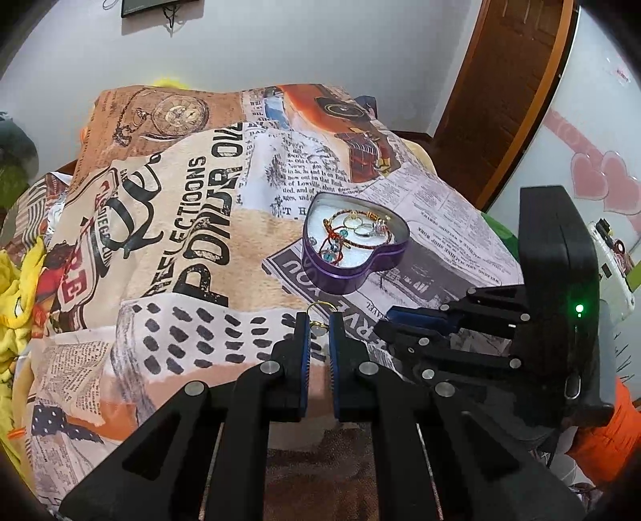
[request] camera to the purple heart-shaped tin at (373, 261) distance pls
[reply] 20.4 cm
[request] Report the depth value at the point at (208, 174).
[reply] 26.0 cm
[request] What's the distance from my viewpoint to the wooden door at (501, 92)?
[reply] 112.5 cm
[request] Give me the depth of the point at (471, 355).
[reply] 10.9 cm
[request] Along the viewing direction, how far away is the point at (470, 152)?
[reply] 159.8 cm
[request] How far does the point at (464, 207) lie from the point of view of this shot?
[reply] 32.8 cm
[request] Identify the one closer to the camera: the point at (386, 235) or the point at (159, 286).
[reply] The point at (159, 286)
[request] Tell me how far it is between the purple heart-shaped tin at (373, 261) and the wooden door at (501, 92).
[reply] 199.1 cm
